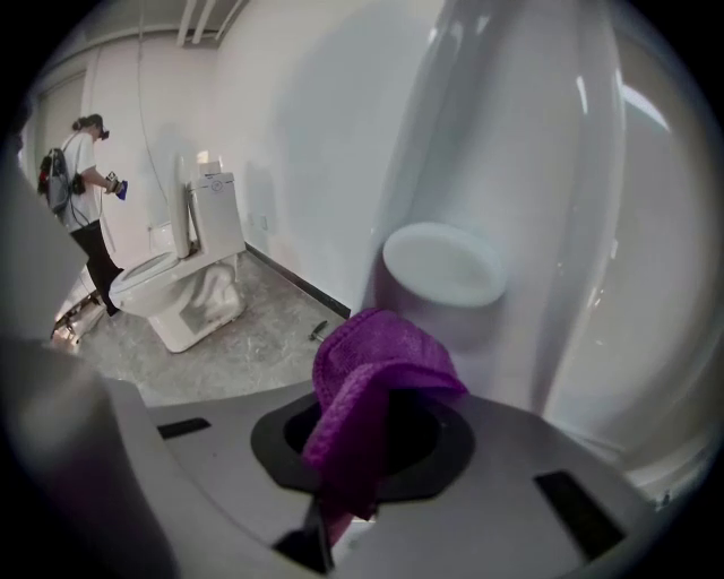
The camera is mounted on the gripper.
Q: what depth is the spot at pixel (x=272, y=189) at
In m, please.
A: 0.817 metres.
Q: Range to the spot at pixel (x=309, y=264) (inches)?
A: 34.4 inches.
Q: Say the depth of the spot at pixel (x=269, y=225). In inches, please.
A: 39.1 inches.
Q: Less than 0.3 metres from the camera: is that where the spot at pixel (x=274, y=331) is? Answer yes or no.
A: No.
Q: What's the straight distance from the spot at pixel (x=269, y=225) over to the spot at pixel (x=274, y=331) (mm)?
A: 687 millimetres.
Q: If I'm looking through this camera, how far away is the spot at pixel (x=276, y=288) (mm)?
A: 1052 millimetres.
